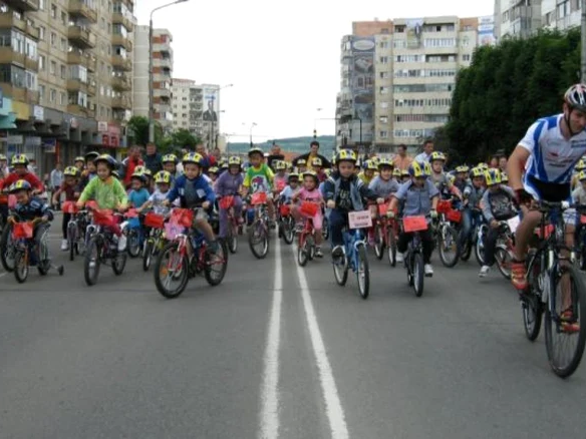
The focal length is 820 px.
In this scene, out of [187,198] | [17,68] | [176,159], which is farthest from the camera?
[17,68]

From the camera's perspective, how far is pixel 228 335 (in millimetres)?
7851

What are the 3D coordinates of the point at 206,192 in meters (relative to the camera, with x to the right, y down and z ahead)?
(-1.19, -0.37, 11.26)

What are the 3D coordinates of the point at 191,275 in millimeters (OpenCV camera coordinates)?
(-1371, 750, 11031)

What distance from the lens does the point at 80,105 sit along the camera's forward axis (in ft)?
233

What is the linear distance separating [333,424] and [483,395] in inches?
49.3

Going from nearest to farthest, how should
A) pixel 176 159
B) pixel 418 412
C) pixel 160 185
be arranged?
pixel 418 412 → pixel 160 185 → pixel 176 159

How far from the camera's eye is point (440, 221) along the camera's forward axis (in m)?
14.8

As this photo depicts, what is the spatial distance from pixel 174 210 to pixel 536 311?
5228 mm

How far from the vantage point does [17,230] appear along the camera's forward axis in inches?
463

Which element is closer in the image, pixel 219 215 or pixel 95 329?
pixel 95 329

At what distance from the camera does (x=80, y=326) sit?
8403mm

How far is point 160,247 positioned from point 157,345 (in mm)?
5748

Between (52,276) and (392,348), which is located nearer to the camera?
(392,348)

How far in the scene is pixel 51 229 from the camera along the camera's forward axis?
74.9ft

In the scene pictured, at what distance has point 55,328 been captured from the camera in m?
8.31

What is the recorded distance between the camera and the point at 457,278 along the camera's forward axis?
1252 centimetres

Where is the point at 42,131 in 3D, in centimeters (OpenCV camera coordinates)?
(-1687, -592, 5534)

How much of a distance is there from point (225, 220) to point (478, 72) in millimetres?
42751

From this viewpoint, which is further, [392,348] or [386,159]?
[386,159]

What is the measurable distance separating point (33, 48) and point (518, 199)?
185 feet

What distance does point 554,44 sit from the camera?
42.4 meters

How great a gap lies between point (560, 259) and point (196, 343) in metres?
3.28
